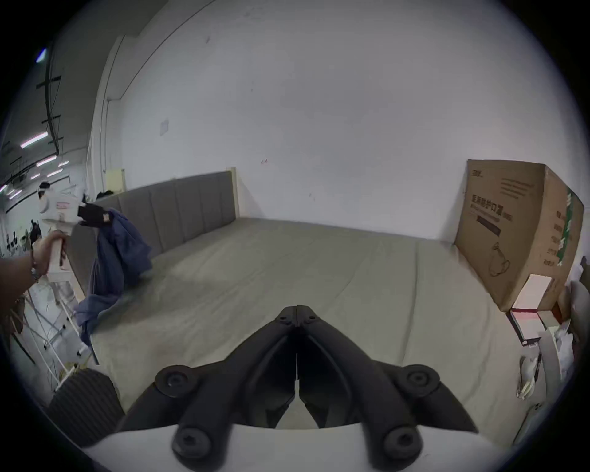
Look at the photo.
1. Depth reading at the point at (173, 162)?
147.4 cm
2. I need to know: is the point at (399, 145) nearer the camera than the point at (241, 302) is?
No
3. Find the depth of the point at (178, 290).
48.4 cm
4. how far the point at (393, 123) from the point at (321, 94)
43.7 cm
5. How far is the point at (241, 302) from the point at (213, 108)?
147.1 cm
